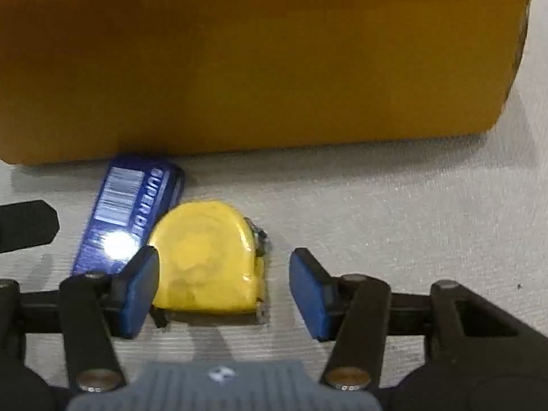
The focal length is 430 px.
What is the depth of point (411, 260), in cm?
17.0
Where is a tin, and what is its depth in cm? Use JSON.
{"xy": [130, 216], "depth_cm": 20.0}
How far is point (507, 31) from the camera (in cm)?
12.0
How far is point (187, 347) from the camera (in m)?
0.18
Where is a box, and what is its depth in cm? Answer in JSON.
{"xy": [232, 45], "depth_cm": 14.9}
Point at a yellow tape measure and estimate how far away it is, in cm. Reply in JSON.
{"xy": [208, 261], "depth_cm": 16.5}
